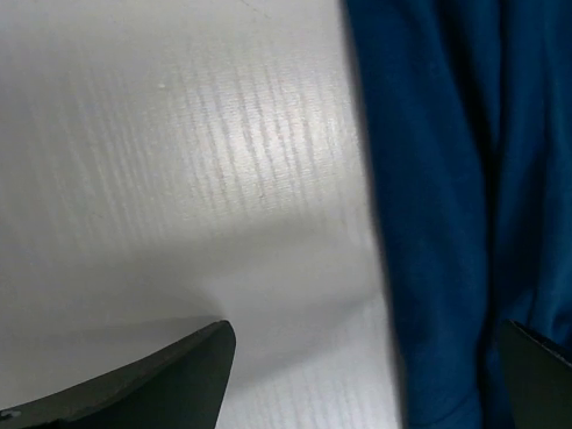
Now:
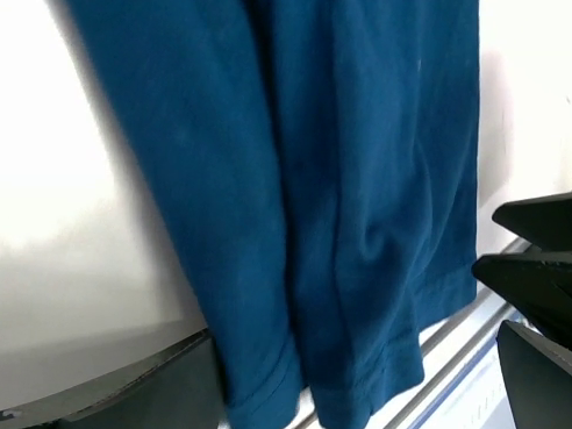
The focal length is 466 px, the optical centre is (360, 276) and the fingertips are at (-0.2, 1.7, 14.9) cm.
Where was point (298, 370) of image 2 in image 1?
[477, 422]
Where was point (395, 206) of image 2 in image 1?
out of view
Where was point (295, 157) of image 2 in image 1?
[503, 259]
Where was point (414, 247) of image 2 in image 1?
out of view
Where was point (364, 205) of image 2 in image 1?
[555, 301]
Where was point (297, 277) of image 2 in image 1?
[489, 349]
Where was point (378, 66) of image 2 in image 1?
out of view
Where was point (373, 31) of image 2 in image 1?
out of view
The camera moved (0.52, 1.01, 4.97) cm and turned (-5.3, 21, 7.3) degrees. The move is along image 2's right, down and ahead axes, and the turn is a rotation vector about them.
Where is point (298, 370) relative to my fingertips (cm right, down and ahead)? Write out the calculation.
Match in image 1: (477, 422)
Lens distortion: too large to triangulate
Estimated depth ≈ 17.2 cm
Right of the camera = (x − centre x) × depth / focal length = (298 − 360) × 17.2 / 466 = -2.3 cm
Down from the camera = (y − centre y) × depth / focal length = (370 − 276) × 17.2 / 466 = 3.5 cm
From the fingertips = (right, down, depth) − fingertips = (-2.3, 3.5, 17.2) − (-0.2, 1.7, 14.9) = (-2.1, 1.8, 2.3) cm
Would the fingertips close on that exact spot? no
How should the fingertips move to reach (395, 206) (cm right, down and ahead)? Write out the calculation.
Match in image 1: out of view, so can't triangulate
Estimated depth ≈ 18.0 cm
Right of the camera = (x − centre x) × depth / focal length = (395 − 360) × 18.0 / 466 = 1.4 cm
Down from the camera = (y − centre y) × depth / focal length = (206 − 276) × 18.0 / 466 = -2.7 cm
From the fingertips = (right, down, depth) − fingertips = (1.4, -2.7, 18.0) − (-0.2, 1.7, 14.9) = (1.6, -4.4, 3.1) cm
Would the fingertips close on that exact spot? no
